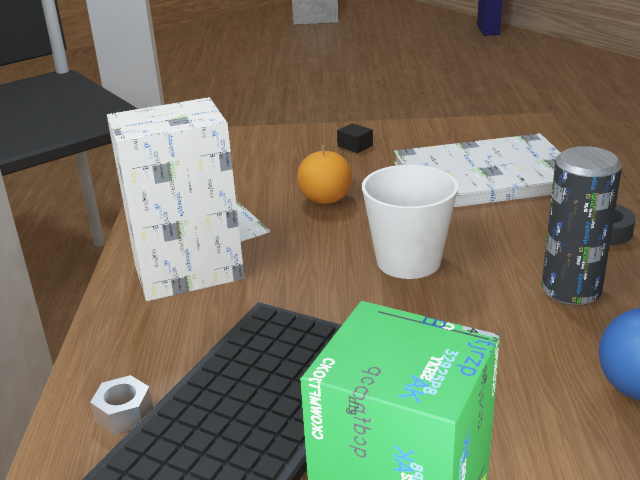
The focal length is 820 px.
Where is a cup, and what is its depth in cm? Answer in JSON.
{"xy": [409, 229], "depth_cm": 73.7}
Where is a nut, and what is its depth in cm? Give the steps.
Position in the image: (119, 396)
Edge pixels: (93, 412), (150, 397)
Size in pixels = √((150 − 93)² + (412 − 397)²) = 59 px
Real size ≈ 4.3 cm
Distance = focal length × real size / size in pixels = 820 × 4.3 / 59 = 59.8 cm
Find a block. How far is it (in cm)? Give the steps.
Position in the image: (355, 138)
Edge pixels: (337, 138), (372, 138)
Size in pixels = 372 − 337 = 35 px
Real size ≈ 4.4 cm
Distance = focal length × real size / size in pixels = 820 × 4.4 / 35 = 103.1 cm
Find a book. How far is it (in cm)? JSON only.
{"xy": [491, 167], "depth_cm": 93.8}
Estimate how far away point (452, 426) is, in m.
0.34
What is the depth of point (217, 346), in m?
0.68
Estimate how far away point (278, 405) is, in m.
0.61
